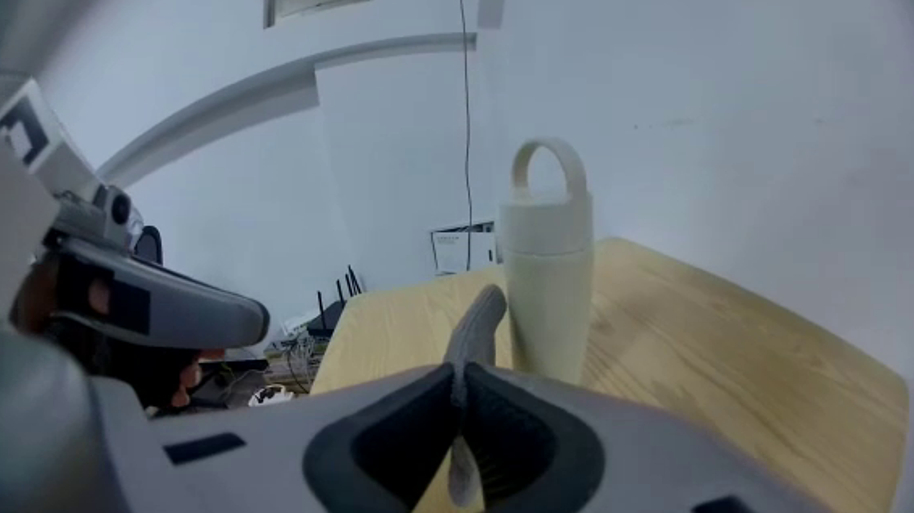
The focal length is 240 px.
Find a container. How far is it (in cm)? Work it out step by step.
Pixel: (546, 273)
Edges: (501, 259), (593, 259)
Apparent size = 593 − 501 = 92 px
Actual size ≈ 5.6 cm
Depth = focal length × actual size ÷ apparent size = 240 × 5.6 ÷ 92 = 14.6 cm
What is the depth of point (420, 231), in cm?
105.2
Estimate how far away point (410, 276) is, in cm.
111.0
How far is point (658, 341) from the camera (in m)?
0.218
